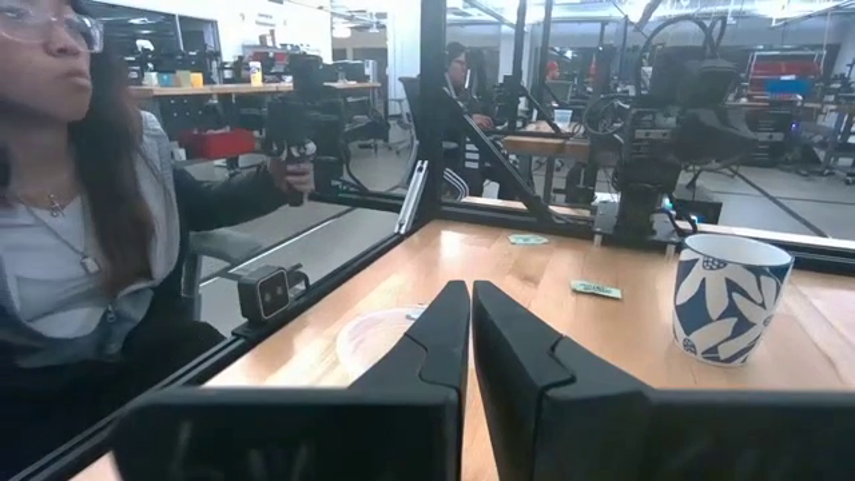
Judging from the image, the blue-and-white mug at (735, 269) is about thirteen centimetres long.
